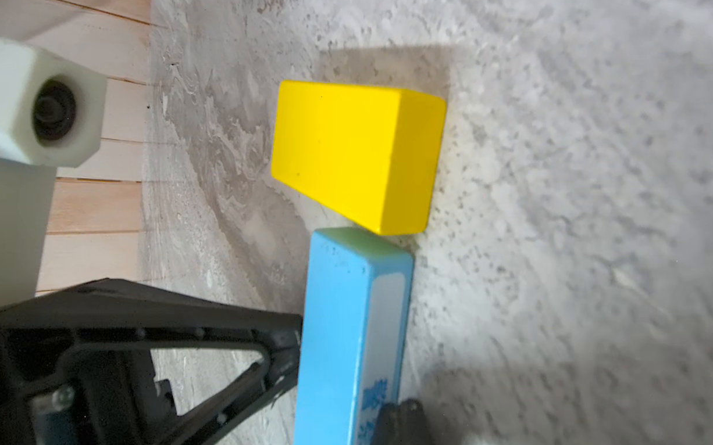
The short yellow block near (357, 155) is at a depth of 8.8 cm.
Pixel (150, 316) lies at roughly 12.1 cm from the camera.
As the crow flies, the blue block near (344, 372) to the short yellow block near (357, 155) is 4.6 cm.
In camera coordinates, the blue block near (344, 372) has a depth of 9.2 cm.
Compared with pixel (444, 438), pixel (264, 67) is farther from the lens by 8.3 cm.
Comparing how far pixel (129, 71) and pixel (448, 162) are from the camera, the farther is pixel (129, 71).
